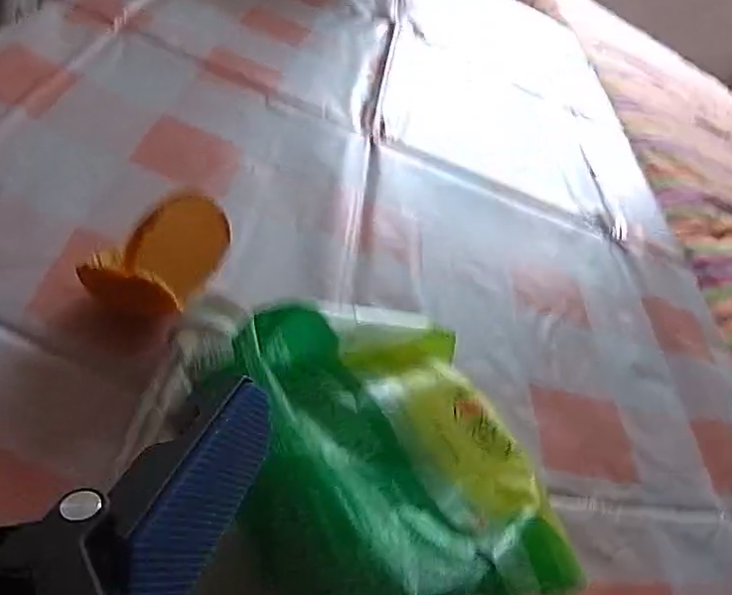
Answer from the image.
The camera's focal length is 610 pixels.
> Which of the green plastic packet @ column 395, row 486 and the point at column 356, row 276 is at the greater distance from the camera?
point at column 356, row 276
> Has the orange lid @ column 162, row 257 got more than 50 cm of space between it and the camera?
Nope
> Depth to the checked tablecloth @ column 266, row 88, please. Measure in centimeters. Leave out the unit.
39.4
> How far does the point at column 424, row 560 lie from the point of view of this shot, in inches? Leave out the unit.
5.7
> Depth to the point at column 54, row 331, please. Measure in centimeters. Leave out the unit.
20.9
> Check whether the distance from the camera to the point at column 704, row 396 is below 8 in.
Nope
